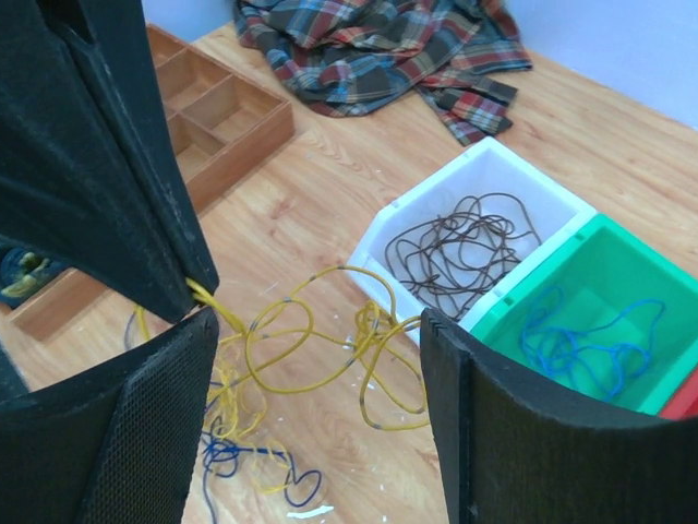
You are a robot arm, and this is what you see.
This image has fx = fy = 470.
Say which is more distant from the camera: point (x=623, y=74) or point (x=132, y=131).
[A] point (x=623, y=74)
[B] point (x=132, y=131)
A
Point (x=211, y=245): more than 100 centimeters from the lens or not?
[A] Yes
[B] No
B
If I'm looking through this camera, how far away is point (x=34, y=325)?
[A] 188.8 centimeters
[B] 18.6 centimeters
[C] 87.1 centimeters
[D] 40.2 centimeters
D
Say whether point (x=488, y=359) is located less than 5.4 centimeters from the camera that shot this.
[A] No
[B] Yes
A
